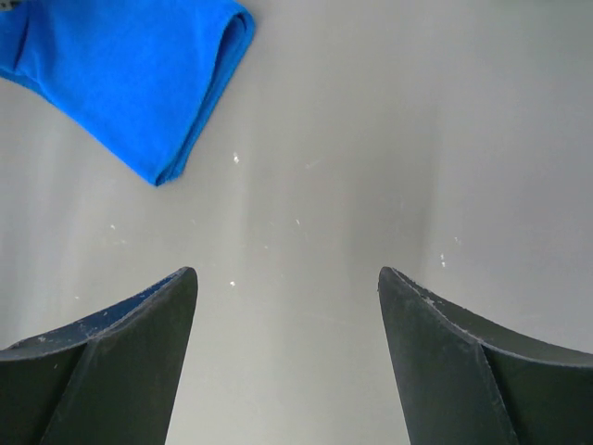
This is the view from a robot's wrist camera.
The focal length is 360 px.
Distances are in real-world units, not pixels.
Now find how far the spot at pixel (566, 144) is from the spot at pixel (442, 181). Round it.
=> Close to 3 in.
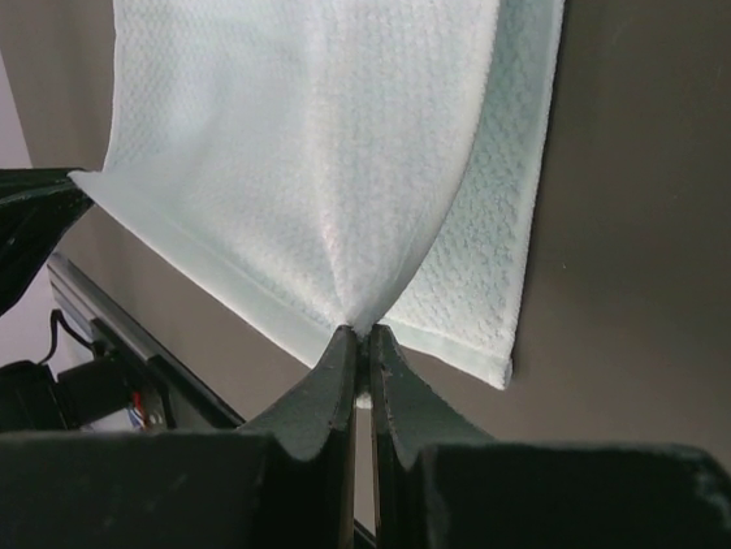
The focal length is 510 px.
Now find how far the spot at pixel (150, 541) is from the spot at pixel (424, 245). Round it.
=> Close to 5 in.
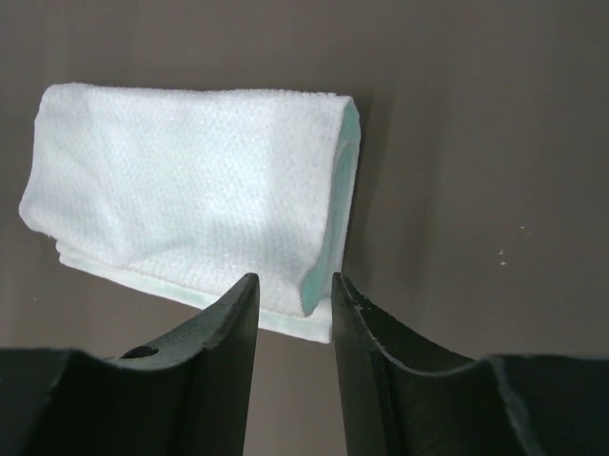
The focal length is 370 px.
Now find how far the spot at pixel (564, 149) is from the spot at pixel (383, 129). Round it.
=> Close to 3 in.
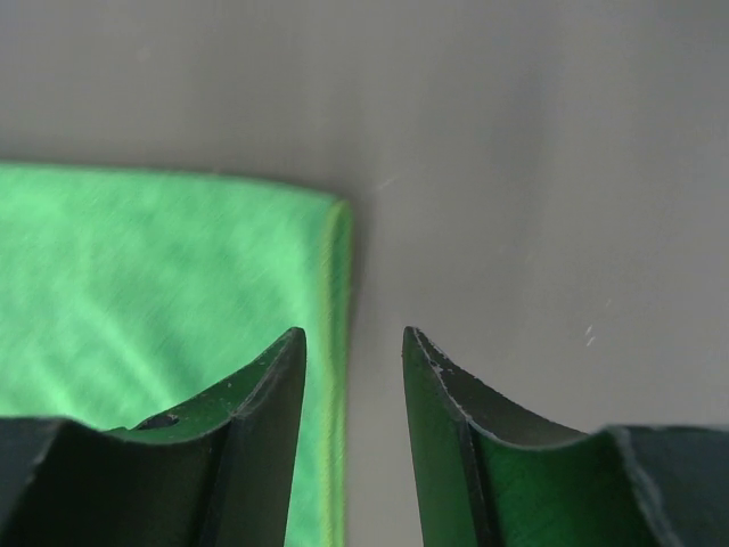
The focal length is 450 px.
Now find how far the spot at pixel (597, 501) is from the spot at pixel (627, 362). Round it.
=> Close to 8 in.
